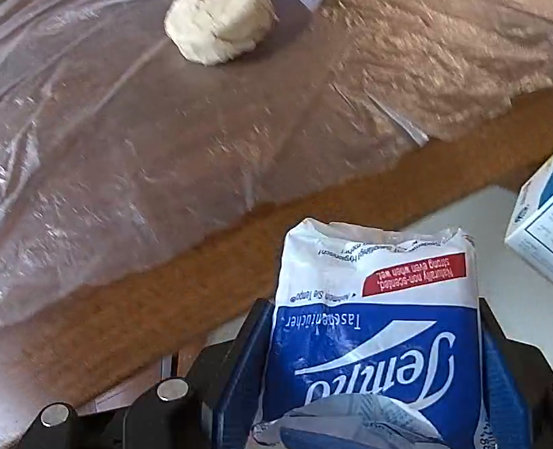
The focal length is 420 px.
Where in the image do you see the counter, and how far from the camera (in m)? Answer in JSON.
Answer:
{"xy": [85, 119], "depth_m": 0.186}

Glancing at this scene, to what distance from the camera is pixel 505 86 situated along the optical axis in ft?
0.617

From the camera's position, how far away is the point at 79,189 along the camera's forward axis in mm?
167

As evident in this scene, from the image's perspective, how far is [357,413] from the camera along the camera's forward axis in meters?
0.082

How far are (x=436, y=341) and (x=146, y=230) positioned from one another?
0.375 ft

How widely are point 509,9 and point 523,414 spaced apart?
26.9cm

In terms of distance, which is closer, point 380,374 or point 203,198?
point 380,374

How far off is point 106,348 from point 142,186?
66 mm

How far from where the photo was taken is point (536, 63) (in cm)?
19.8

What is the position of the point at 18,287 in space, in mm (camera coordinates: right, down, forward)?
(-107, 26, 147)

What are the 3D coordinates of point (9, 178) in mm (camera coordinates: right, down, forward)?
(-131, -20, 172)

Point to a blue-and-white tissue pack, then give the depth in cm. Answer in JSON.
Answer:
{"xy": [378, 352], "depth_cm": 8.6}

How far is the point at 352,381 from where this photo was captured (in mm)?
85

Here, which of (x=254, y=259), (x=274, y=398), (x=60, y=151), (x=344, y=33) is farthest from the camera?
(x=344, y=33)

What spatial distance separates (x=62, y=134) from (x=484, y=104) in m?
0.207

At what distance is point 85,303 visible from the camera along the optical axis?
14.4 cm

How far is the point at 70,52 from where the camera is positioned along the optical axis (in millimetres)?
213

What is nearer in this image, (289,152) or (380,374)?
(380,374)

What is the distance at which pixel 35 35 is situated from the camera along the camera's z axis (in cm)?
22.6
